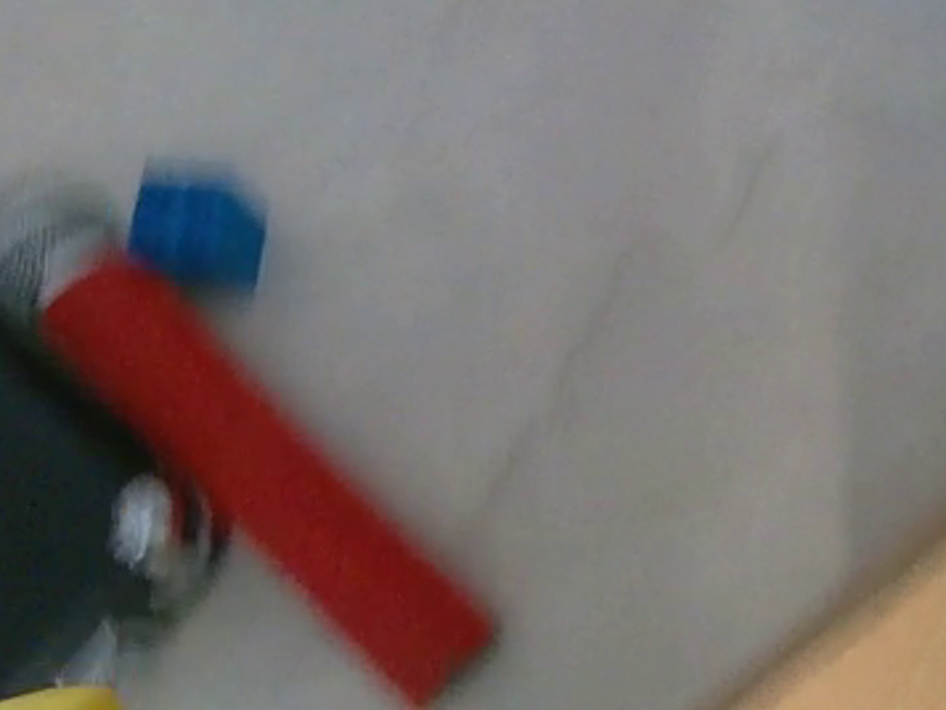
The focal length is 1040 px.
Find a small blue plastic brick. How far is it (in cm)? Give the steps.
Location: (197, 229)
Endpoints: (134, 216), (262, 239)
Apparent size = √((262 - 134)² + (239 - 216)²) = 130 px
True size ≈ 4.6 cm
Distance = focal length · true size / apparent size = 1040 · 4.6 / 130 = 36.8 cm
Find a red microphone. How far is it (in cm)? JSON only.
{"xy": [56, 276], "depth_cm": 34.1}
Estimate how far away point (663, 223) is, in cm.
37.2
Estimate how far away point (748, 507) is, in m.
0.343
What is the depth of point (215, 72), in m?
0.408
